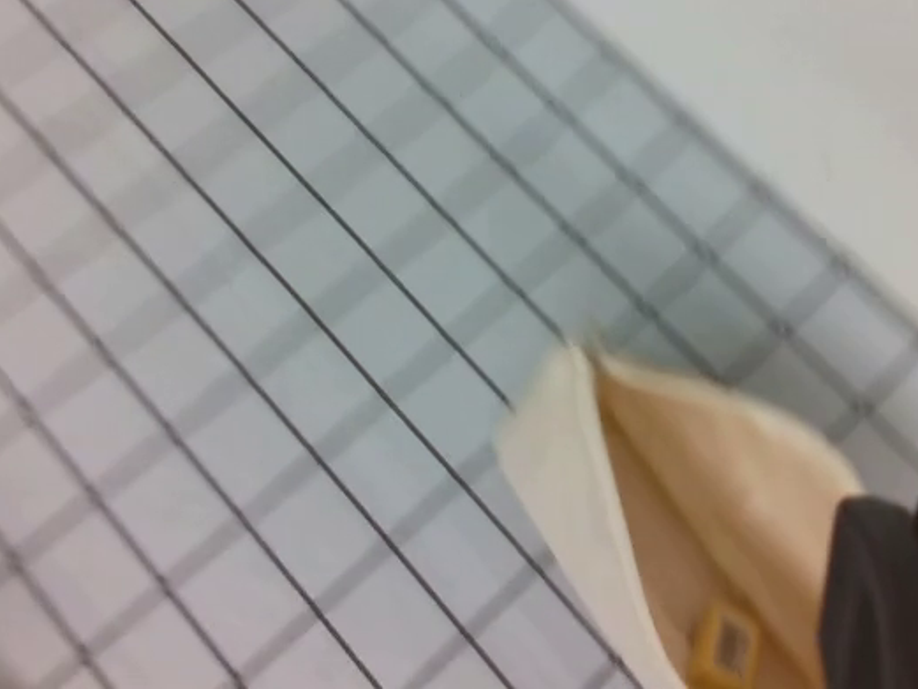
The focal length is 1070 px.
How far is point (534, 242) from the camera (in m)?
0.51
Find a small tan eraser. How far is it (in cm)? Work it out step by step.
Location: (721, 645)
Endpoints: (693, 644), (760, 644)
Apparent size = 760 - 693 = 67 px
Actual size ~ 2.7 cm
Distance from the camera = focal length * actual size / apparent size = 1070 * 2.7 / 67 = 43.1 cm
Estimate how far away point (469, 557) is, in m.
0.46
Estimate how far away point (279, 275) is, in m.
0.50
